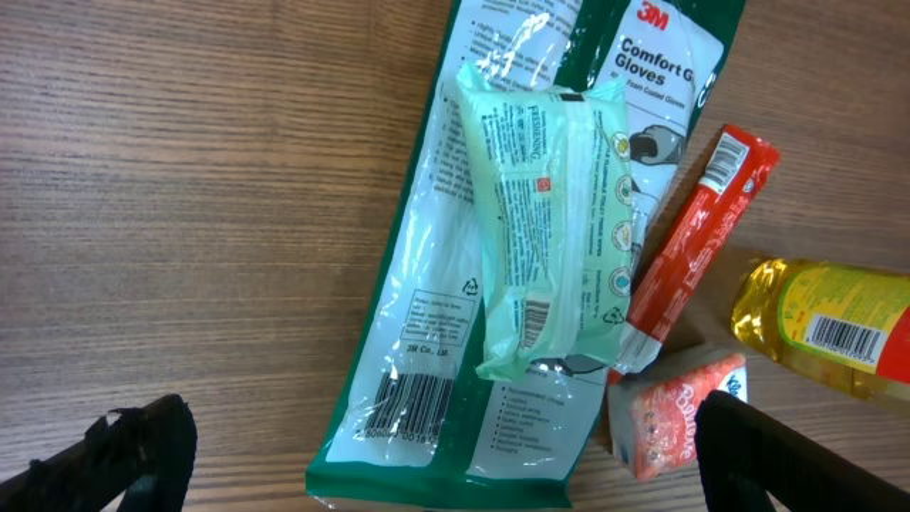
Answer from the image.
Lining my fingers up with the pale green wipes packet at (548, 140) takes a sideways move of 3.5 centimeters to the right.
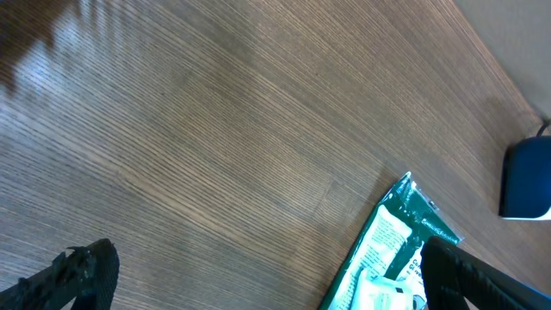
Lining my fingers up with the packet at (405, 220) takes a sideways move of 14.3 centimeters to the right.
